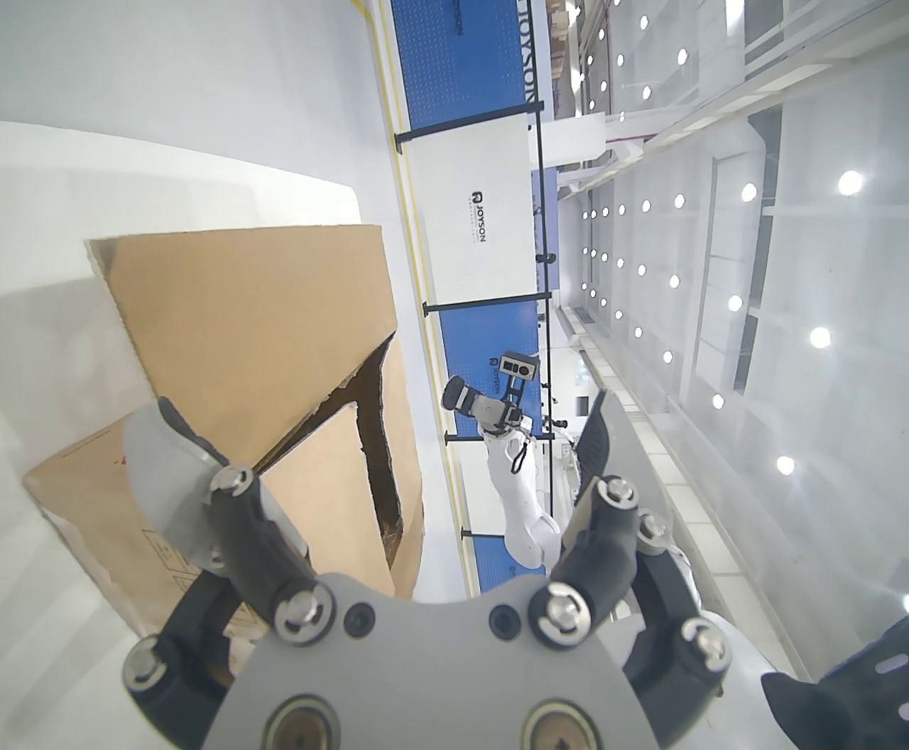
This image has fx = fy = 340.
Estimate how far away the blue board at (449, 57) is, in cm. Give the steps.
True span ~ 90.7 cm
Opposite edges: (401, 64), (520, 47)
Span in pixels = sqrt((520 - 401)**2 + (64 - 47)**2) = 120 px
Distance from the camera = focal length * true span / span in pixels = 340 * 90.7 / 120 = 257.0 cm
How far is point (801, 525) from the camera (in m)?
3.69
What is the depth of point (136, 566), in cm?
19.1
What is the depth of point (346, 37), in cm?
198.4
